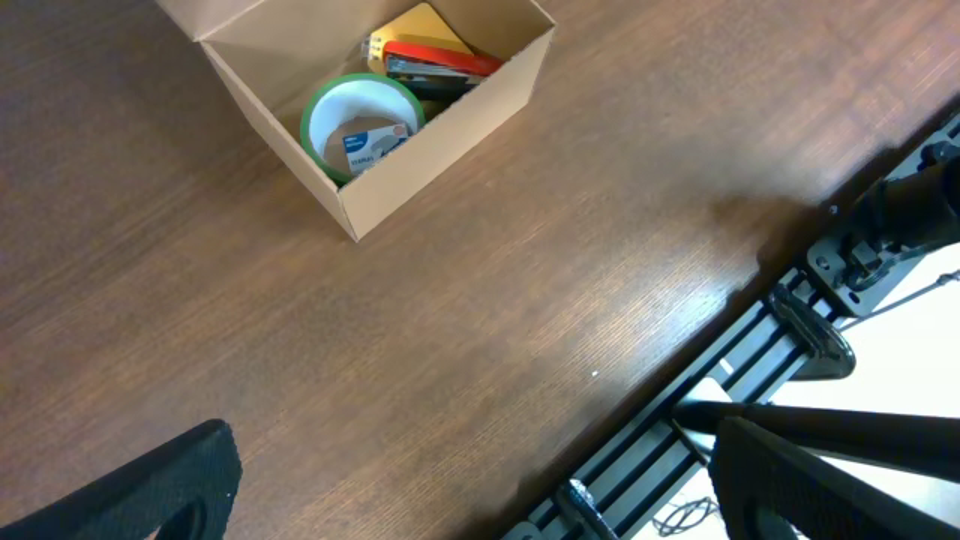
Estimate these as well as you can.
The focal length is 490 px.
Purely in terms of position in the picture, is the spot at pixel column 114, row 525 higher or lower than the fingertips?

Lower

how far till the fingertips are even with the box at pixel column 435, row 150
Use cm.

27.7 centimeters

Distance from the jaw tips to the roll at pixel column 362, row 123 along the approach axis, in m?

0.334 meters

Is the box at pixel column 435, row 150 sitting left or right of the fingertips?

Left

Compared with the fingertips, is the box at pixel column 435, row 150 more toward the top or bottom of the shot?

Top

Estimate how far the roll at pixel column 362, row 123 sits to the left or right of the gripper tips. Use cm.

9.6 centimeters to the left

